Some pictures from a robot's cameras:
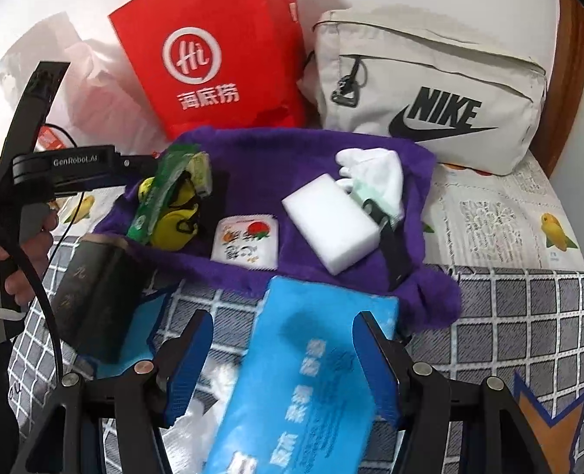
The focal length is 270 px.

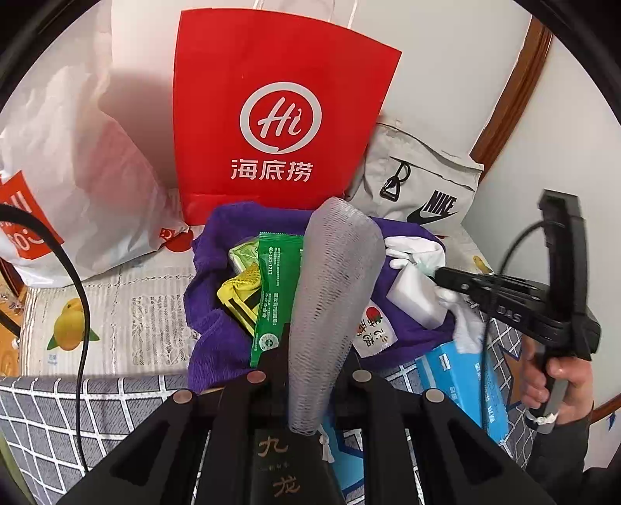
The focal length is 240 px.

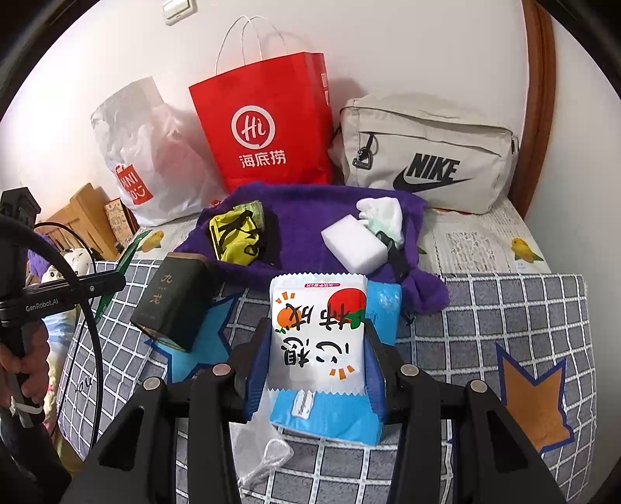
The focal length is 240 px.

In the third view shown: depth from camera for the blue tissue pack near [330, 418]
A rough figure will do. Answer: 154 mm
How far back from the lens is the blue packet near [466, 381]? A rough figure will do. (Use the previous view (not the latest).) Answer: 197 mm
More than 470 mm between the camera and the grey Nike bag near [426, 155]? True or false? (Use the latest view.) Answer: false
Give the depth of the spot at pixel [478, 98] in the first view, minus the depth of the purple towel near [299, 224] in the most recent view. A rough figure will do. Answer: -172 mm
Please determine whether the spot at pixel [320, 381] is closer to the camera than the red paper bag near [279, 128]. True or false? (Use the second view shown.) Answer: true
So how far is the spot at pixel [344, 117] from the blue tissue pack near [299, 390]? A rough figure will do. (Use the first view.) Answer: 293 mm
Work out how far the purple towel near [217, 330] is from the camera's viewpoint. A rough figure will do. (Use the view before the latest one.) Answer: 180 mm
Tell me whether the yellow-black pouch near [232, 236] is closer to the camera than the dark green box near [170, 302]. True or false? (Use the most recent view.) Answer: false
